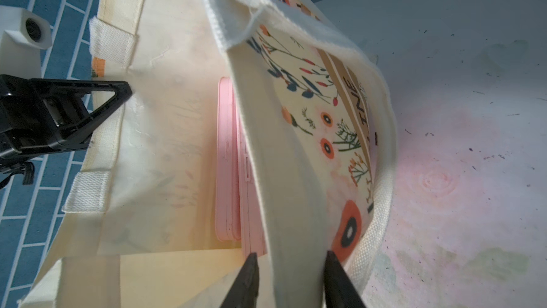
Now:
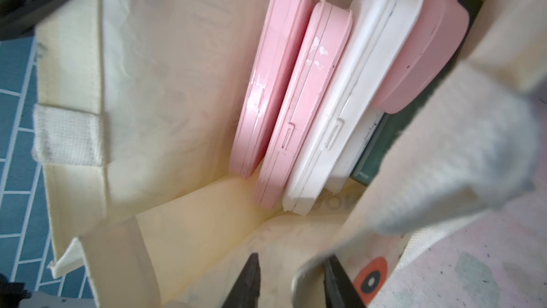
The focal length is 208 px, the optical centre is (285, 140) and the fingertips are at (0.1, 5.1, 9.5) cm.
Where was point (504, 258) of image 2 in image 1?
[396, 248]
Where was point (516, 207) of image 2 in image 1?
[400, 208]
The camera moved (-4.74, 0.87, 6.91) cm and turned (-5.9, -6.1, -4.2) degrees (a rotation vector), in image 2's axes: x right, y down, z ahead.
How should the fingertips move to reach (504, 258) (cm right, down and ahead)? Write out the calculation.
In image 1: (396, 248)
Lens distortion: small
Corrected for the turn = (396, 248) rotated by (5.9, 6.1, 4.2) degrees = (412, 236)
Parallax in x = 412 − 504 = -92 px
Pixels from centre = 412 − 285 = 127 px
Depth = (focal length × move right − pixels from centre × move ahead) / parallax = (208 × (-4.74) − 127 × 6.91) / (-92) = (-985.92 − 877.57) / (-92) = -1863.49 / (-92) = 20.3 cm
Right of the camera ≈ 21.5 cm
Down from the camera ≈ 10.8 cm
Offset = (right, down, depth) − fingertips = (21.5, 10.8, 20.3) − (0.1, 5.1, 9.5) = (21.4, 5.7, 10.8) cm
Between the fingers? no
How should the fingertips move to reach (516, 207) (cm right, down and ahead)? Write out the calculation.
In image 1: (400, 208)
Lens distortion: small
Corrected for the turn = (400, 208) rotated by (5.9, 6.1, 4.2) degrees = (422, 198)
Parallax in x = 422 − 516 = -94 px
Pixels from centre = 422 − 285 = 137 px
Depth = (focal length × move right − pixels from centre × move ahead) / parallax = (208 × (-4.74) − 137 × 6.91) / (-94) = (-985.92 − 946.67) / (-94) = -1932.59 / (-94) = 20.6 cm
Right of the camera ≈ 23.0 cm
Down from the camera ≈ 6.2 cm
Offset = (right, down, depth) − fingertips = (23.0, 6.2, 20.6) − (0.1, 5.1, 9.5) = (22.9, 1.1, 11.1) cm
Between the fingers? no
